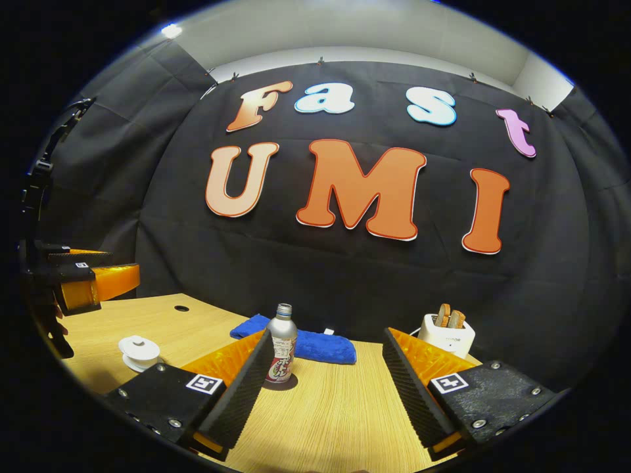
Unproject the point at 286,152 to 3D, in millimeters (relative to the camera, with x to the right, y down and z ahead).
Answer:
(-98, -310, 636)

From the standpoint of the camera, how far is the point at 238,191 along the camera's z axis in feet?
2.159

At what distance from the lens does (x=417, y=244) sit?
1.756 ft

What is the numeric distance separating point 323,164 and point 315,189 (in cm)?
9.4

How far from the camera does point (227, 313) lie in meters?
0.620

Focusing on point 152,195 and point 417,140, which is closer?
point 417,140

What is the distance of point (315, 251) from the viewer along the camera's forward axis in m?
0.588

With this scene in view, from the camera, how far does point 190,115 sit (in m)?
0.787

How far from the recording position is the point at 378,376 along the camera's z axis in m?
0.352

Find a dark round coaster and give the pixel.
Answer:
(288, 383)

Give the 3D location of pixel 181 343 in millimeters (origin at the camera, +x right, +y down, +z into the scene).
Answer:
(-308, 269, 345)

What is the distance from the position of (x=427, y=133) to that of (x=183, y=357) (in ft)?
3.118

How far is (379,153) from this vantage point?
0.572 meters

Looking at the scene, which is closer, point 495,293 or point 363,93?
point 495,293

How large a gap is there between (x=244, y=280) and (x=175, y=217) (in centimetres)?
42.8

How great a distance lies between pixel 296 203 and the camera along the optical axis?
23.87 inches

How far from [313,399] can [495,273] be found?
0.652 metres
